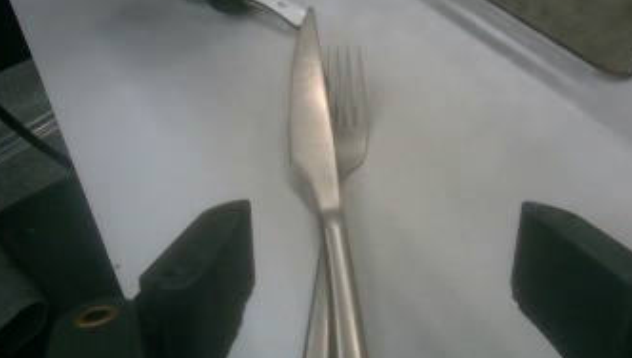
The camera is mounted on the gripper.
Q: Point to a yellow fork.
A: no yellow fork in this image
Q: Locate a fork with one point.
A: (351, 92)
Q: Where in the image can you see the knife?
A: (320, 149)
